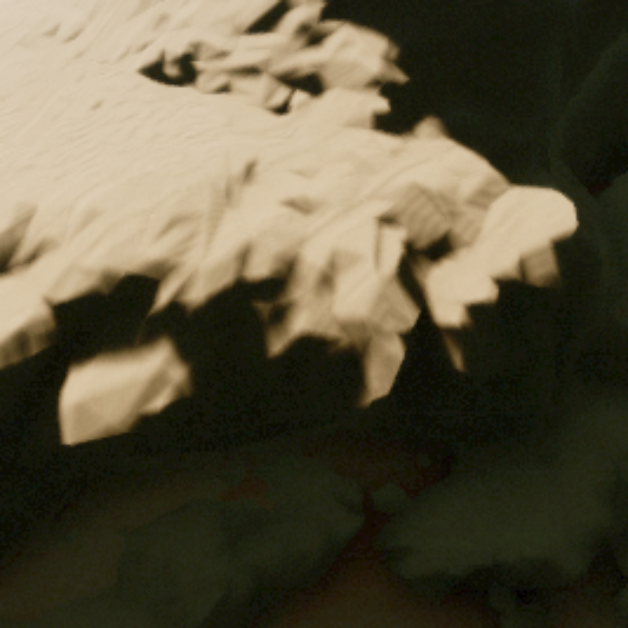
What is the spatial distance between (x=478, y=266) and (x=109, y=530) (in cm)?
716

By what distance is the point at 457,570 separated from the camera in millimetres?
12232

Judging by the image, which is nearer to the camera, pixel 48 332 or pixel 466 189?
pixel 48 332

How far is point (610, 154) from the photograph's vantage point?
69.2ft

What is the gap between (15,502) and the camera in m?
12.1

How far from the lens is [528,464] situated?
13433 mm

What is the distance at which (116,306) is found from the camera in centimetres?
1129

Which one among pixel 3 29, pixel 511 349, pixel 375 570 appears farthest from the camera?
pixel 3 29

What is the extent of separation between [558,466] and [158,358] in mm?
6642

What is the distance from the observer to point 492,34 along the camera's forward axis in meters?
12.7

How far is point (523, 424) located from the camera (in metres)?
12.4

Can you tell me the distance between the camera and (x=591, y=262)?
12022 mm

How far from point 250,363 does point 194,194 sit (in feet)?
8.88

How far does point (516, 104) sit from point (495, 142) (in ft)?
2.71

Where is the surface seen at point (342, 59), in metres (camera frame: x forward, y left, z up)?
(13.01, -0.48, 4.48)

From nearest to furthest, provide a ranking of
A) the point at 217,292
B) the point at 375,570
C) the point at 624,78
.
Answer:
the point at 217,292, the point at 375,570, the point at 624,78

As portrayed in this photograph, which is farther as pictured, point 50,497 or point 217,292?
point 50,497

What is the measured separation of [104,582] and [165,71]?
9486mm

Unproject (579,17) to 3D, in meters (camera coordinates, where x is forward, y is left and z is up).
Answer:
(14.54, -4.83, 5.59)

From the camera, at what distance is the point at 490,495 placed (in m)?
13.0

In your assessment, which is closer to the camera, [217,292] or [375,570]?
[217,292]

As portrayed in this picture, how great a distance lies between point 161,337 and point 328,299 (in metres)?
2.43

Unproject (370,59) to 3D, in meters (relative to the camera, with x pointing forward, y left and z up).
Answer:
(12.78, -0.94, 4.37)
